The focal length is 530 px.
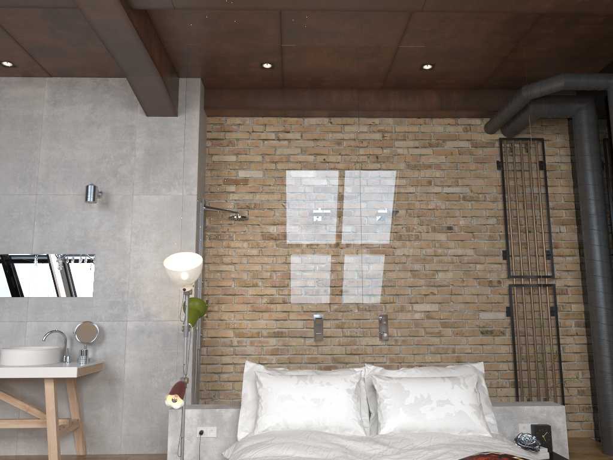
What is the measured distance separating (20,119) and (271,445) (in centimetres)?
382

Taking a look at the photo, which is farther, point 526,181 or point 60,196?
point 60,196

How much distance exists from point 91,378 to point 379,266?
2.65 metres

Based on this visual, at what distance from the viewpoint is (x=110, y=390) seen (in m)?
4.54

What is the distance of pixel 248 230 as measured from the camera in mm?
4159

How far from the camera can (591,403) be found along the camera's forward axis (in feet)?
16.5

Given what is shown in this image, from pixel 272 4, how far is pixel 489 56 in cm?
201

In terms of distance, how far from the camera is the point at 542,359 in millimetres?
4059

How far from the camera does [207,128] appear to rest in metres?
4.28

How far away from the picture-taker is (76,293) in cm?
466

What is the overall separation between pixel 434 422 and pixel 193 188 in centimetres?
245

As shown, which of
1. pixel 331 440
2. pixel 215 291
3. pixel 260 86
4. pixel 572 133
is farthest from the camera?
pixel 572 133

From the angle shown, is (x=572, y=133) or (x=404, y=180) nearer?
(x=404, y=180)

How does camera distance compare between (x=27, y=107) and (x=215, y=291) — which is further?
(x=27, y=107)

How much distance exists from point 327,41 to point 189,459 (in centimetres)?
336

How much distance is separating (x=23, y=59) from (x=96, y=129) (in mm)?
811

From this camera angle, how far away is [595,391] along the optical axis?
16.3 ft

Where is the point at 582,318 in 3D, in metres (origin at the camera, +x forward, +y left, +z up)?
(5.17, -2.69, -0.86)

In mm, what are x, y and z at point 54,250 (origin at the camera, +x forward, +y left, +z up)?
(4724, 2245, -184)

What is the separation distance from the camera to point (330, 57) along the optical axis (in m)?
4.41

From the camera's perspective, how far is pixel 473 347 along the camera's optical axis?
406 centimetres

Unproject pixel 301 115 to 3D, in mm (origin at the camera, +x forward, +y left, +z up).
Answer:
(4322, 41, 933)

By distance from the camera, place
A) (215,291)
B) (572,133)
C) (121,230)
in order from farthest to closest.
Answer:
(572,133)
(121,230)
(215,291)
